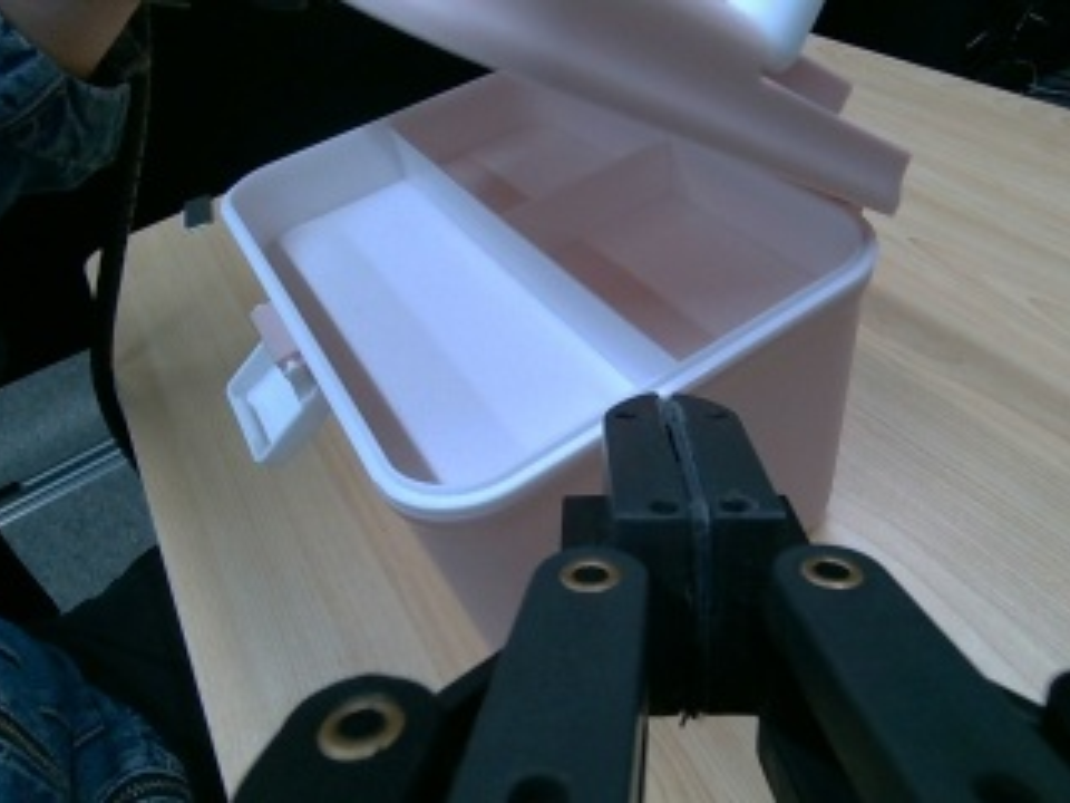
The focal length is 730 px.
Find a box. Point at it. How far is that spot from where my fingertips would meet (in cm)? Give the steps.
Where the fingertips would meet: pixel (661, 443), depth: about 11.2 cm
Box: pixel (529, 262), depth: about 24.4 cm
Ahead = object depth - fingertip depth = 24.4 - 11.2 = 13.2 cm
Right of the fingertips: about -3.4 cm
Down from the fingertips: about -5.3 cm
Straight-line distance = sqrt(ahead^2 + right^2 + down^2) = sqrt(13.2^2 + (-3.4)^2 + (-5.3)^2) = 14.6 cm
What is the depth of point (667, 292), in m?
0.247
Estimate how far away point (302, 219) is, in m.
0.312
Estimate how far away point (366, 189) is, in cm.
32.0
